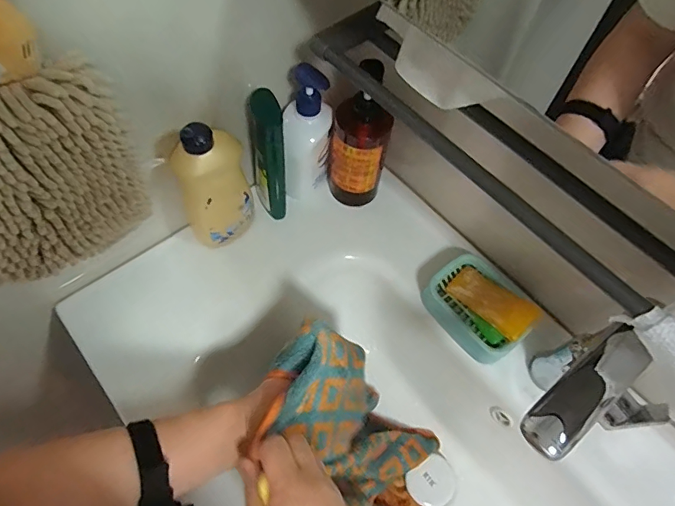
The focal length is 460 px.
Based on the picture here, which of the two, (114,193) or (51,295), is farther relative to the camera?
(51,295)

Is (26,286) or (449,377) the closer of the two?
(26,286)

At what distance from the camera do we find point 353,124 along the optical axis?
57.6 cm

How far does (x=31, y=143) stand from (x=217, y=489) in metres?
0.330

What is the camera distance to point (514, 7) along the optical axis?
90.2 centimetres

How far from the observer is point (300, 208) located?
2.170 ft

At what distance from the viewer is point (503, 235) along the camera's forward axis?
682mm

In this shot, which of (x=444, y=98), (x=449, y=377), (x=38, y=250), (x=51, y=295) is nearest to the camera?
(x=444, y=98)

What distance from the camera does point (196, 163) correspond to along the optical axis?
48.4 centimetres

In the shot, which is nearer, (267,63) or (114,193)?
(114,193)

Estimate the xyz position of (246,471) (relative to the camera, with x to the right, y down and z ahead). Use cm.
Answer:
(-7.5, 18.0, 37.7)

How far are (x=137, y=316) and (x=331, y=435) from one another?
0.286m

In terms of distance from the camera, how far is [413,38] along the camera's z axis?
0.374 metres

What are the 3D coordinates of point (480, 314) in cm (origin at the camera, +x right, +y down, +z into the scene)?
(17.4, 7.5, 56.1)

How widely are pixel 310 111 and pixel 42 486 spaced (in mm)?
445

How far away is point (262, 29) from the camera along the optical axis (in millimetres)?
502

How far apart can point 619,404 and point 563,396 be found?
16.4 cm

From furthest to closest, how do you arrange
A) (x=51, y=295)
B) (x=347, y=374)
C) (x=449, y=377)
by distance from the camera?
(x=449, y=377) > (x=51, y=295) > (x=347, y=374)

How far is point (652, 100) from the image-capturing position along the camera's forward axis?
0.656 m

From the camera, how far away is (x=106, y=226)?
1.510 feet

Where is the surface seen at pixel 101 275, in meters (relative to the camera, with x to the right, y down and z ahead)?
(-0.307, 0.029, 0.591)

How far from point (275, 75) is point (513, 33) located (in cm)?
62.9

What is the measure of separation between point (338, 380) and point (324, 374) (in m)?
0.025
